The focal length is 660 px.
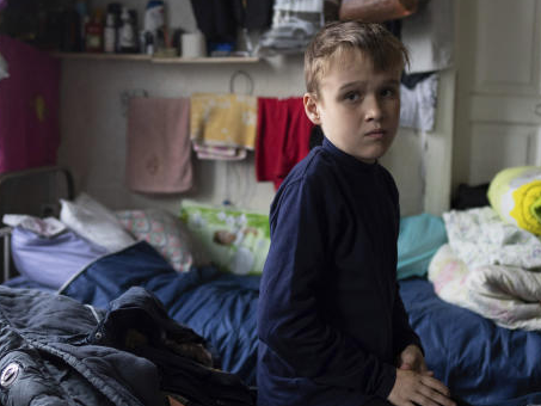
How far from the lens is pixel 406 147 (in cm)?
304

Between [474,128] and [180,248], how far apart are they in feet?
5.10

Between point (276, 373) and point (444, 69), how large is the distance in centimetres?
203

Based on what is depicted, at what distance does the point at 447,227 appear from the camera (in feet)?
8.71

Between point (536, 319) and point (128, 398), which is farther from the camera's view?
point (536, 319)

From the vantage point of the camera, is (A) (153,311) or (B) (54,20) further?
(B) (54,20)

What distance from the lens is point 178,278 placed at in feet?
7.95

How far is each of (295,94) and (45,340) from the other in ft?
6.52

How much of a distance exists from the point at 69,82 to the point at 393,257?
2.24m

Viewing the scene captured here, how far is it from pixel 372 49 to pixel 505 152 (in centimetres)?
212

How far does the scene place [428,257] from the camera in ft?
8.77

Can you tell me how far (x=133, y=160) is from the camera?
3.11 m

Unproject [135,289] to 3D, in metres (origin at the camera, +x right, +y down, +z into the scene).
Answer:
(-0.31, 0.20, 1.57)

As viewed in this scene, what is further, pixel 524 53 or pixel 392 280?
pixel 524 53

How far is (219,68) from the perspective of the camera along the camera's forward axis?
122 inches

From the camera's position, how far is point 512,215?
2.42 meters

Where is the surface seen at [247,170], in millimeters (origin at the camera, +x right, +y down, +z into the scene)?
(-102, -158, 3154)

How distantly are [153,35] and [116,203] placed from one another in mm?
807

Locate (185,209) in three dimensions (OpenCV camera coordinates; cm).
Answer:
(-37, 3, 299)

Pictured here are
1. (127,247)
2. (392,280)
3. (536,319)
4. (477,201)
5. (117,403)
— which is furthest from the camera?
(477,201)

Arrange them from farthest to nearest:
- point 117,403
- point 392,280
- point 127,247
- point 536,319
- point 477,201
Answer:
1. point 477,201
2. point 127,247
3. point 536,319
4. point 392,280
5. point 117,403

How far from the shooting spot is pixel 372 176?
135cm

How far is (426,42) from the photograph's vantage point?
2.83 metres
